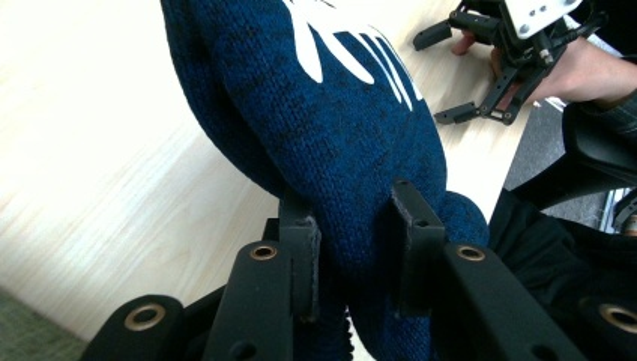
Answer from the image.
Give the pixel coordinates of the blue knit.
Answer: (338, 128)
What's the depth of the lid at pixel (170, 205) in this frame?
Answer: no lid in this image
